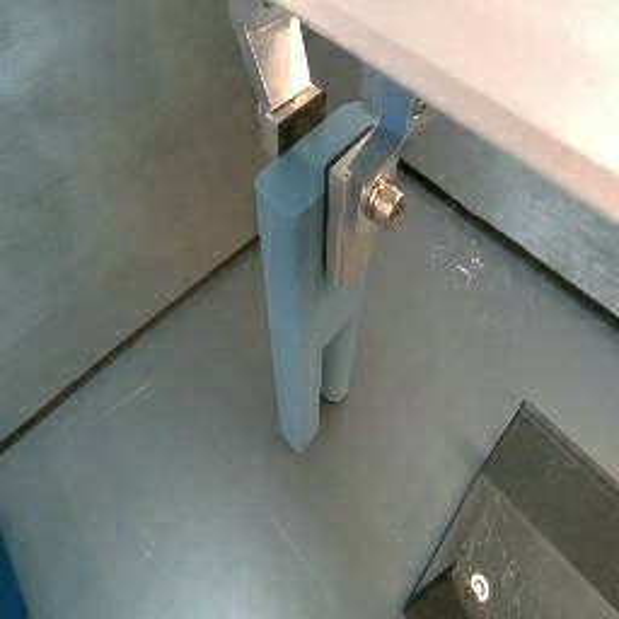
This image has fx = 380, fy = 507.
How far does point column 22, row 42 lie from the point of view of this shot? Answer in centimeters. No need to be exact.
22

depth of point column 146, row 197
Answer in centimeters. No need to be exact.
26

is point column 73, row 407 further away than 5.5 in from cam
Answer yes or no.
yes

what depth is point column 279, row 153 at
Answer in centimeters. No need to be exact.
13

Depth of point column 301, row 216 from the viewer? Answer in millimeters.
123

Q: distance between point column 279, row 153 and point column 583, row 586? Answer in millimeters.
224

